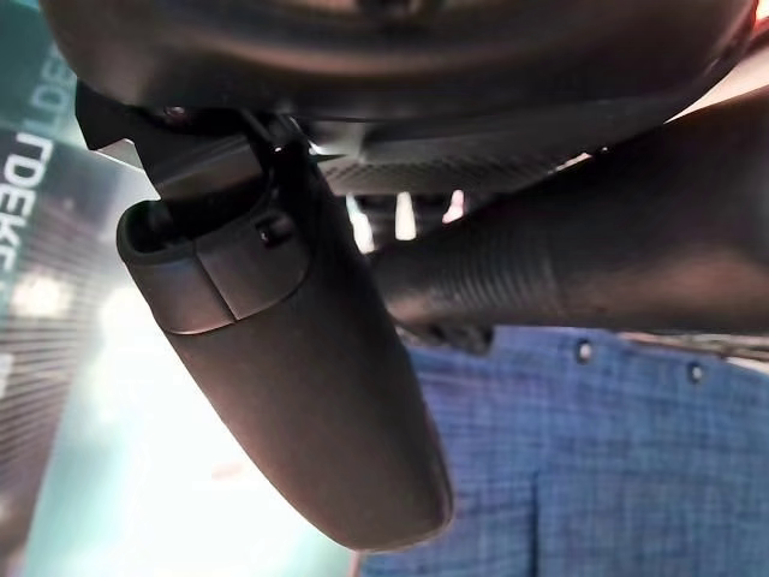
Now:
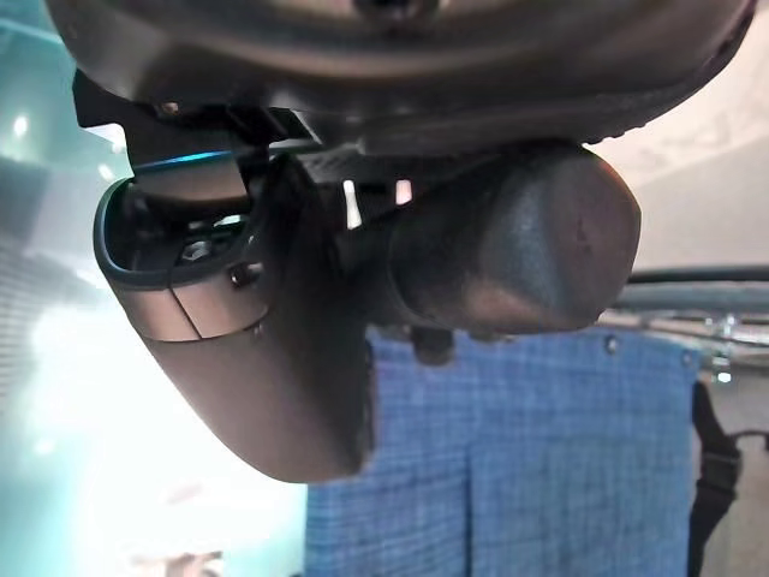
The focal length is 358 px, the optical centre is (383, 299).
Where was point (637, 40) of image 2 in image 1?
on the gripper
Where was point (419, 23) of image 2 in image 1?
on the gripper
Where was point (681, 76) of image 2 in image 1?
on the gripper
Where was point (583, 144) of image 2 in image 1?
on the gripper
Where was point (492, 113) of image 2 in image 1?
on the gripper
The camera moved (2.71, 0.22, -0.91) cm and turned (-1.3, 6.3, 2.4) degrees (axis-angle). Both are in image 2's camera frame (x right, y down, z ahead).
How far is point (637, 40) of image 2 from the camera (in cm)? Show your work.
Same point in image 1: it moves with the camera, so can't triangulate
Depth ~ 4.2 cm
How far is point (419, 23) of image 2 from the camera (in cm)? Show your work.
Same point in image 1: it moves with the camera, so can't triangulate
Depth ~ 3.9 cm
